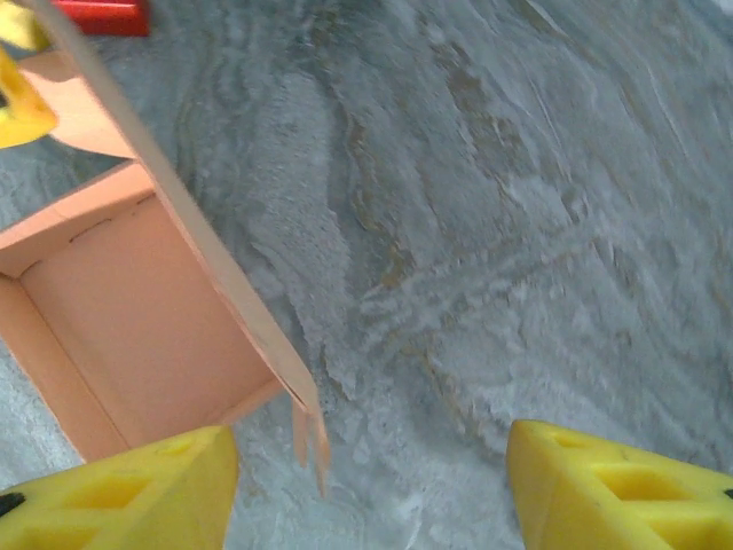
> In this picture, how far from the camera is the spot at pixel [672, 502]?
Roughly 0.061 m
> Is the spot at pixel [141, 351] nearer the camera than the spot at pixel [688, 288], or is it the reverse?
The spot at pixel [141, 351]
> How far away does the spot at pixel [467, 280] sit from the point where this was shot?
Roughly 0.314 m
